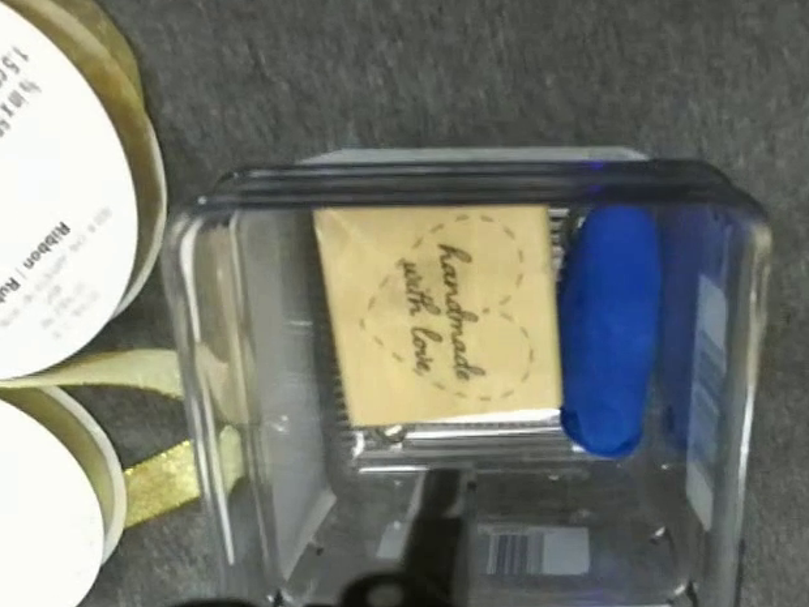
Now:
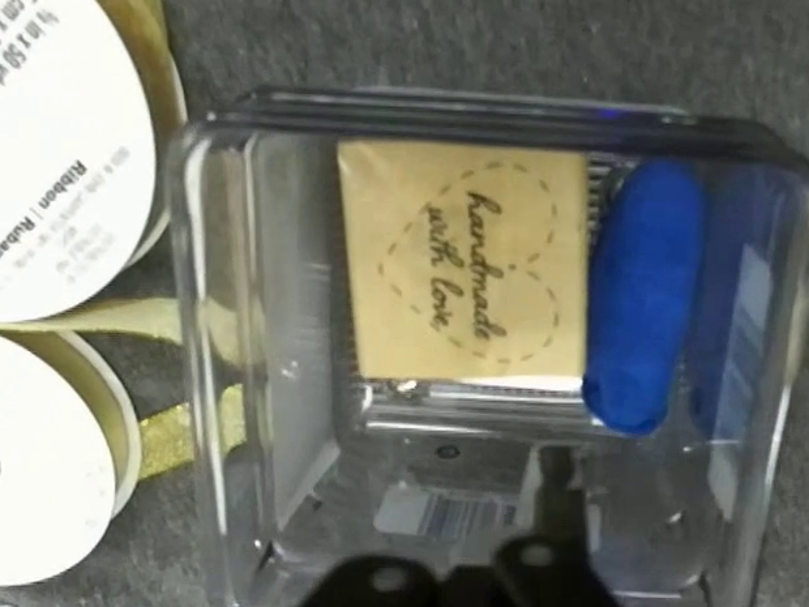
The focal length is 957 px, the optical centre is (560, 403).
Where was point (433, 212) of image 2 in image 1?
[408, 266]
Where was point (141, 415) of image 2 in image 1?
[125, 465]
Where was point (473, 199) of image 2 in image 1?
[444, 250]
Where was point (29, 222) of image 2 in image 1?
[14, 283]
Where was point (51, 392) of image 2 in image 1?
[38, 446]
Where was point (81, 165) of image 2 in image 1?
[65, 225]
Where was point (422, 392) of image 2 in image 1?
[409, 434]
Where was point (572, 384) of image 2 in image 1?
[550, 414]
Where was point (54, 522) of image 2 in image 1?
[44, 574]
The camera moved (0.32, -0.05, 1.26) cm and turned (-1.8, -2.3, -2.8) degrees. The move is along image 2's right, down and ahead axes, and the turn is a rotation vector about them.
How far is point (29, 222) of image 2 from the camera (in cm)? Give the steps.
In image 1: (14, 283)
Lens distortion: small
Corrected for the turn = (14, 283) rotated by (1.8, 2.3, 2.8) degrees = (68, 230)
Parallax in x = 68 − 29 = 39 px
Pixels from centre = 68 − 560 = -492 px
Depth = (focal length × move right − pixels from centre × move ahead) / parallax = (957 × 0.32 − (-492) × 1.26) / 39 = (306.24 − (-619.92)) / 39 = 926.16 / 39 = 23.7 cm
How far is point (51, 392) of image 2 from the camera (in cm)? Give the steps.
In image 1: (38, 446)
Lens distortion: small
Corrected for the turn = (38, 446) rotated by (1.8, 2.3, 2.8) degrees = (86, 391)
Parallax in x = 86 − 51 = 35 px
Pixels from centre = 86 − 560 = -474 px
Depth = (focal length × move right − pixels from centre × move ahead) / parallax = (957 × 0.32 − (-474) × 1.26) / 35 = (306.24 − (-597.24)) / 35 = 903.48 / 35 = 25.8 cm
